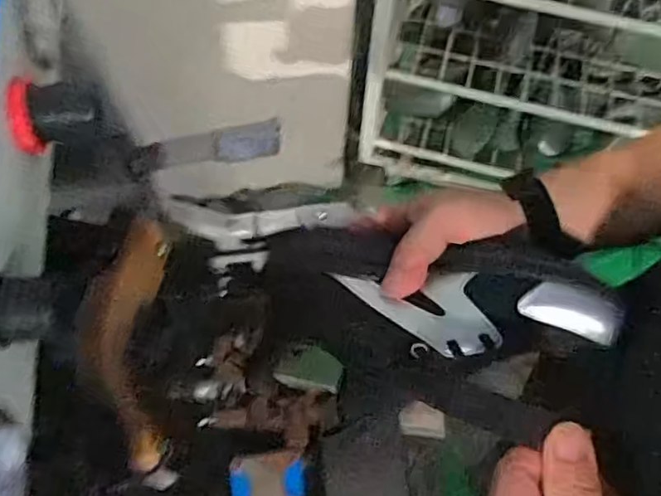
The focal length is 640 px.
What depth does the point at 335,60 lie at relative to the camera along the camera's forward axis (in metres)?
1.174

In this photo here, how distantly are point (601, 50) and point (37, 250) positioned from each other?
131.1 centimetres

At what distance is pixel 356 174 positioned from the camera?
1.601m

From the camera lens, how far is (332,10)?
1077 mm

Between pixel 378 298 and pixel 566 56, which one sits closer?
pixel 378 298

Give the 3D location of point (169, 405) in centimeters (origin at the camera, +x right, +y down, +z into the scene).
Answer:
(-17.2, 16.8, 68.1)

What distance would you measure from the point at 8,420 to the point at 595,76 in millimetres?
1344

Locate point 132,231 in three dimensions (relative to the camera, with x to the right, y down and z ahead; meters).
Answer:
(-0.166, -0.014, 0.535)

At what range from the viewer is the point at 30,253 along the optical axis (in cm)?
30.3

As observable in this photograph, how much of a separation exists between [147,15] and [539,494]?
985 mm

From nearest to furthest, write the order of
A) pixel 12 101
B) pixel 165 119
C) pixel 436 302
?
pixel 12 101, pixel 436 302, pixel 165 119

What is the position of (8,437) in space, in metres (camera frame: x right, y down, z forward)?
(-0.130, 0.076, 0.257)

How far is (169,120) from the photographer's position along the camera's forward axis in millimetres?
1291

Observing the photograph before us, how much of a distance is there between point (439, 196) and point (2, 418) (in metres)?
0.303

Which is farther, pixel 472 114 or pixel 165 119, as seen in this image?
pixel 472 114

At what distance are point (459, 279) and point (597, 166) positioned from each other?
5.00 inches

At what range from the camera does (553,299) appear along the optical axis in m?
0.389

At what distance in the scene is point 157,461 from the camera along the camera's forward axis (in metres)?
0.464

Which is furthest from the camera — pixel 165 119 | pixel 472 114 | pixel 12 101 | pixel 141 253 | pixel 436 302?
pixel 472 114

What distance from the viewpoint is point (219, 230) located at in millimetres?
707

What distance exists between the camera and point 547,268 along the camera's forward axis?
15.66 inches

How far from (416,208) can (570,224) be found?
10.4 cm

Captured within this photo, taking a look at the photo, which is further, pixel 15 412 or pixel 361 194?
pixel 361 194
